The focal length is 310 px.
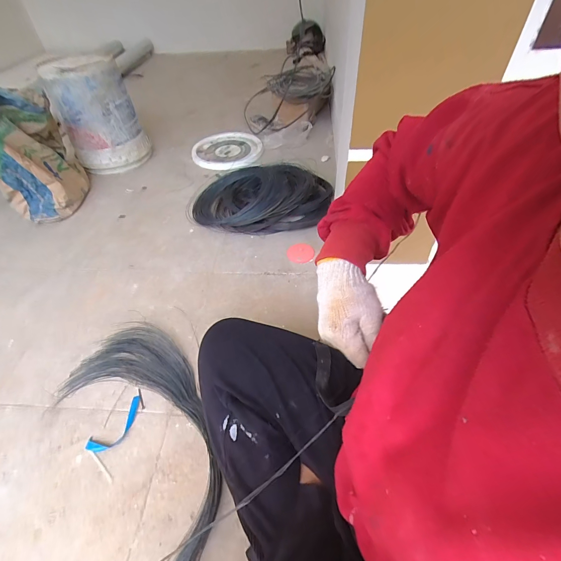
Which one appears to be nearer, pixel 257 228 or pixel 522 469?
pixel 522 469

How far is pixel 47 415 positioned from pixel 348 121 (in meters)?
1.197

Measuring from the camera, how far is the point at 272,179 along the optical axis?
3.395 feet

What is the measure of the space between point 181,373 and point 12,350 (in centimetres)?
40.7

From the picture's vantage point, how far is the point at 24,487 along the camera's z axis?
548 millimetres

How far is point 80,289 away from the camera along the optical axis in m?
0.809

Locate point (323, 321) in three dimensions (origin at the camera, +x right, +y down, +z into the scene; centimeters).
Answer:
(4.9, 4.7, 35.8)

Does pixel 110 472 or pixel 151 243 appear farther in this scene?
pixel 151 243

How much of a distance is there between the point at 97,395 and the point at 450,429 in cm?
67.5

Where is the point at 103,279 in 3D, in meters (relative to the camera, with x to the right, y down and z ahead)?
(-0.469, -0.002, 0.834)

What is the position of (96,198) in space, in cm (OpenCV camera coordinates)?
(-62.0, -27.5, 105.9)

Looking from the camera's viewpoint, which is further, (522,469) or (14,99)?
(14,99)

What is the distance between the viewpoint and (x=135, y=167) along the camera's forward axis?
1203 millimetres

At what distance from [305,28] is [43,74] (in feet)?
6.262

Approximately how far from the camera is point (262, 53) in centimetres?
222.8

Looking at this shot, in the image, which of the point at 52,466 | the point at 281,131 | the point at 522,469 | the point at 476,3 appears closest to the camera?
the point at 522,469

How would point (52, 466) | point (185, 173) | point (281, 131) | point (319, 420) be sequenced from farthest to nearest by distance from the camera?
1. point (281, 131)
2. point (185, 173)
3. point (52, 466)
4. point (319, 420)

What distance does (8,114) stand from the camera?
2.652 feet

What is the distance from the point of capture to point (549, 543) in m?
0.134

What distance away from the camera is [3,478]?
1.826 feet

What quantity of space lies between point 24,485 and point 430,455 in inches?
26.90

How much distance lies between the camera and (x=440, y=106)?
0.967 ft

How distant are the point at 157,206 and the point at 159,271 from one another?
0.962 feet
